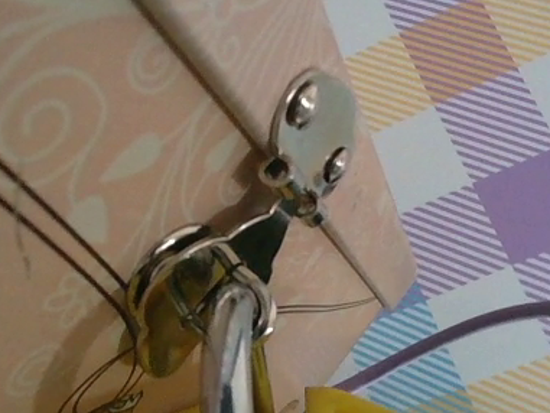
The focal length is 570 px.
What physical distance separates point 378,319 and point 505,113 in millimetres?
240

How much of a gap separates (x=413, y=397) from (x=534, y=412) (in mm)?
110

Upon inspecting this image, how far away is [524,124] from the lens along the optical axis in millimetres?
555

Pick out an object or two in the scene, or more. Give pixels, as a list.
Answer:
- silvery hasp (308, 139)
- padlock (230, 392)

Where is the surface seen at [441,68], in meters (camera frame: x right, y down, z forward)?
(0.170, -0.141, 0.581)

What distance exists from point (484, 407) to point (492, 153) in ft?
0.801

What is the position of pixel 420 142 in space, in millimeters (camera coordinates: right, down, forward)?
(148, -65, 578)

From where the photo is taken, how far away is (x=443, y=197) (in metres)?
0.565

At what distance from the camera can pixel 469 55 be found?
57.6cm

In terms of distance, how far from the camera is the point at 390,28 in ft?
1.965

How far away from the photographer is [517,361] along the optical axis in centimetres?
53.0

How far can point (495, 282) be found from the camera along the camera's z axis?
0.543 m

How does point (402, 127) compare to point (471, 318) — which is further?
point (402, 127)

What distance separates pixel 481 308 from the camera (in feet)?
1.783

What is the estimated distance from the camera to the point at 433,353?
1.801 feet

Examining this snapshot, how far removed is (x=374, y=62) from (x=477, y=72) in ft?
0.342
